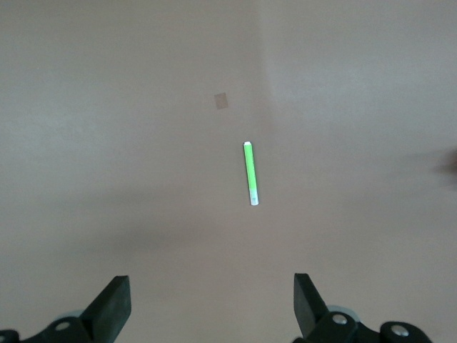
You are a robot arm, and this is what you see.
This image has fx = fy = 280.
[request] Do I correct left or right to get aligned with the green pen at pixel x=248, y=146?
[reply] right
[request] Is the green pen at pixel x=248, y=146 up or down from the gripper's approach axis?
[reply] up
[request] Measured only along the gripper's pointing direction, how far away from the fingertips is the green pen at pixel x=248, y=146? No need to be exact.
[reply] 16 inches
